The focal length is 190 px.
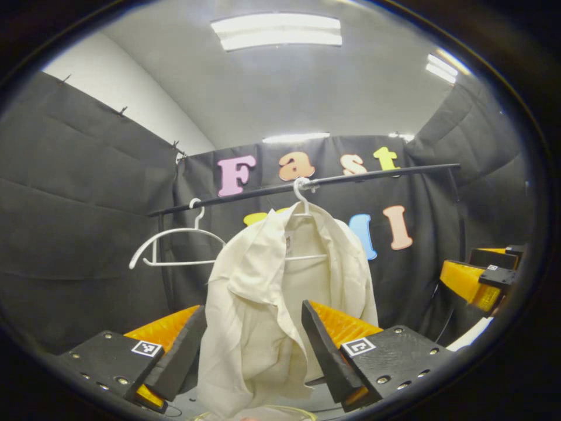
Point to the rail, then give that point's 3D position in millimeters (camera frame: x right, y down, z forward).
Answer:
(308, 185), at (70, -68, 448)

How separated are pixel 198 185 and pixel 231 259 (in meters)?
1.13

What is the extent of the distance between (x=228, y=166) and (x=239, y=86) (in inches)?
62.61

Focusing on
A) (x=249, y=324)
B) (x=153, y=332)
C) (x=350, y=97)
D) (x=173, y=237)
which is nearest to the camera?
(x=153, y=332)

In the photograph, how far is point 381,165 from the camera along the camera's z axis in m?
1.10

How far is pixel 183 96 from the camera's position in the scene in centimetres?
189.5

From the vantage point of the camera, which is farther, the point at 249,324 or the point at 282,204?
the point at 282,204

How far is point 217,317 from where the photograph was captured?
25.4 centimetres

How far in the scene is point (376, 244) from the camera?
93.1cm

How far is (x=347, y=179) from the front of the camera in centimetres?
44.6

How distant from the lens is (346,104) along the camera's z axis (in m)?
2.08

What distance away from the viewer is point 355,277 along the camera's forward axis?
384mm

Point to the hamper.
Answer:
(258, 413)

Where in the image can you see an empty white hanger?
[173,245]

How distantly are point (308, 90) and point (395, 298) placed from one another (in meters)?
2.60

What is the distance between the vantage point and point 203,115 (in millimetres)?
2336

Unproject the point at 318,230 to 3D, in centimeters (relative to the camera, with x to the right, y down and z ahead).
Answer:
(9.1, 5.3, 43.1)

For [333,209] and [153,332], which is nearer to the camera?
[153,332]

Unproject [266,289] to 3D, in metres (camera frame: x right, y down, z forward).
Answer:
(-0.020, 0.148, 0.286)

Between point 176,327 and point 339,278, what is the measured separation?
0.40 m

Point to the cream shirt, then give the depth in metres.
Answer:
(276,292), 0.291 metres
